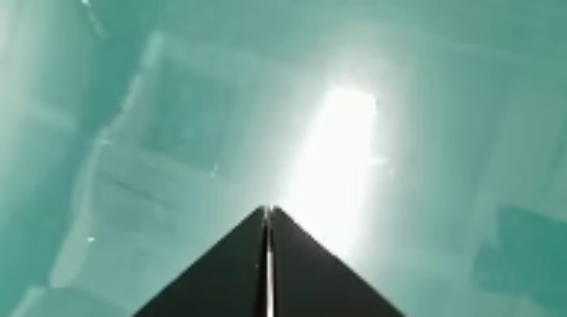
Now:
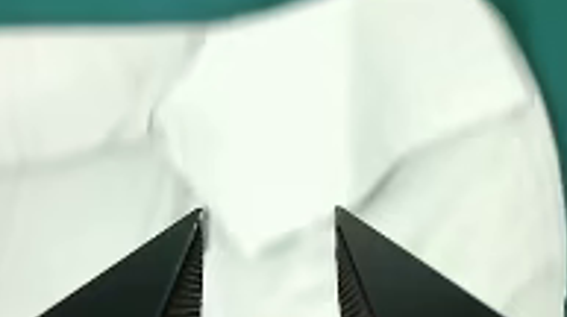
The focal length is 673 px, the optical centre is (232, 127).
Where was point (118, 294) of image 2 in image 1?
on the gripper
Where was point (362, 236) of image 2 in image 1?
on the gripper
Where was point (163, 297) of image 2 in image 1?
on the gripper
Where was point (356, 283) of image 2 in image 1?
on the gripper
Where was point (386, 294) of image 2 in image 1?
on the gripper
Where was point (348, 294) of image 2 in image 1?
on the gripper
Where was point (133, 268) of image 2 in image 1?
on the gripper
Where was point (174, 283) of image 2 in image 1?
on the gripper
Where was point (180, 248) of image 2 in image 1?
on the gripper
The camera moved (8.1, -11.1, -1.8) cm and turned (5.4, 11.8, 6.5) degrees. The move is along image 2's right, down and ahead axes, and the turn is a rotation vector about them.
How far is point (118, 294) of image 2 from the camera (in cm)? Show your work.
In image 1: it moves with the camera, so can't triangulate
Depth ≈ 11.8 cm
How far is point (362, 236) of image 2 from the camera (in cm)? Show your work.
In image 1: it moves with the camera, so can't triangulate
Depth ≈ 15.1 cm
